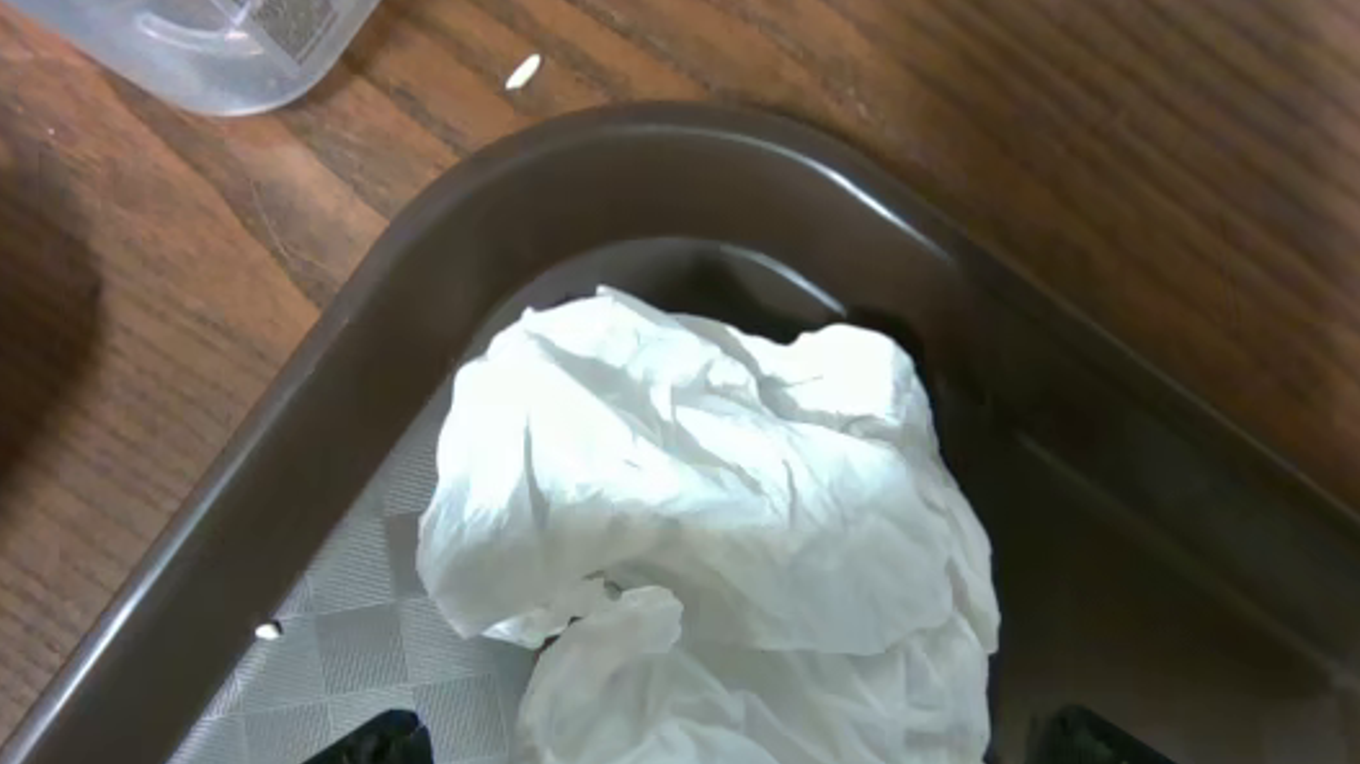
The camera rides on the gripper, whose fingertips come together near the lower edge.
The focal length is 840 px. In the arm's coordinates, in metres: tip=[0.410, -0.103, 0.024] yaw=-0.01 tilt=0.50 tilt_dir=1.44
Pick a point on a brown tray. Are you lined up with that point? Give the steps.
Brown tray: at (705, 207)
Spot straight below the gripper: (716, 754)
Offset right in the picture ≈ -0.001 m
Offset up in the picture ≈ 0.071 m
Picture right, in the arm's axes = (cos(yaw), sin(yaw)) = (cos(-0.01), sin(-0.01)) = (1.000, -0.010)
Picture up, in the arm's axes = (-sin(yaw), cos(yaw)) = (0.010, 1.000)
Move = offset right * picture right + offset up * picture up = -0.001 * (1.000, -0.010) + 0.071 * (0.010, 1.000) = (0.000, 0.071) m
Goal = tip + move = (0.410, -0.103) + (0.000, 0.071) = (0.410, -0.032) m
Length of the move = sqrt(0.000^2 + 0.071^2) = 0.071 m
Lined up (within 0.02 m)? 0.071 >= 0.02, so no
